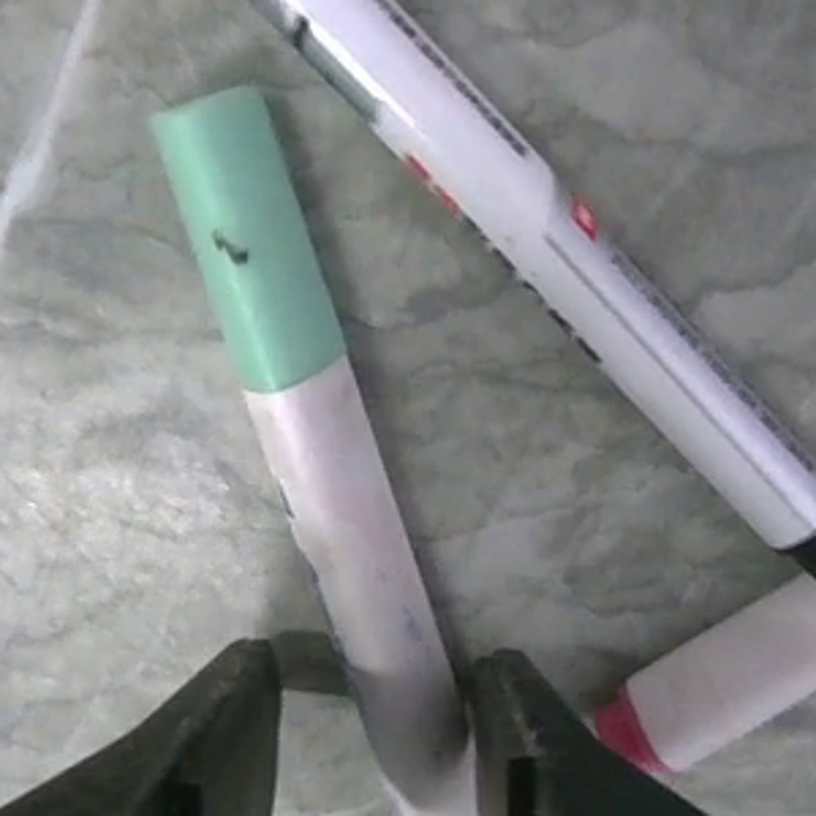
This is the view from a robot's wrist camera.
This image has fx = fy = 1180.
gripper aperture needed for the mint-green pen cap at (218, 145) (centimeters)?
1.2cm
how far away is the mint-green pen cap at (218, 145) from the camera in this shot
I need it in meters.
0.120m
